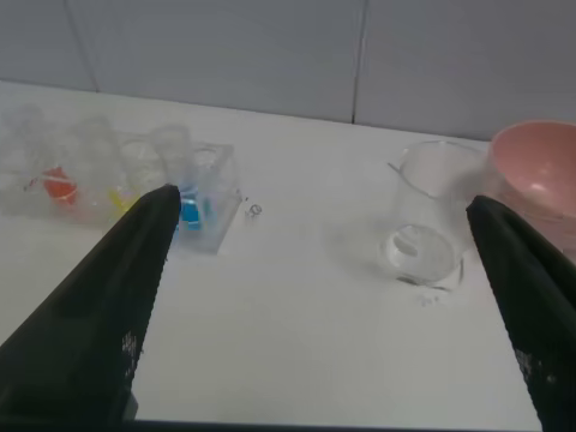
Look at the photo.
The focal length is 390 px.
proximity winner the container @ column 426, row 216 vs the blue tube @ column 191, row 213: container
